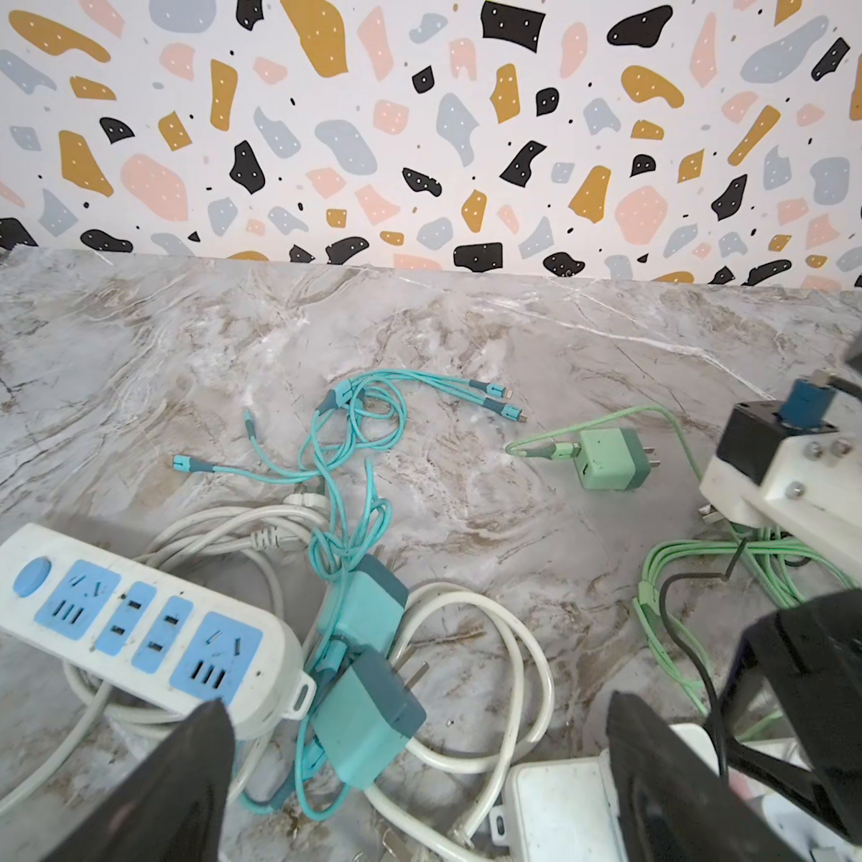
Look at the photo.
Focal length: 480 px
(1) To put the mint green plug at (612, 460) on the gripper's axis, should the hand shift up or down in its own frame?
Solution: down
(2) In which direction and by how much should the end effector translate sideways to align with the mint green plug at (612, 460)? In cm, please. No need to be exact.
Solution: 14 centimetres to the right
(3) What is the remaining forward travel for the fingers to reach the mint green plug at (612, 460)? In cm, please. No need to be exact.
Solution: 25 centimetres
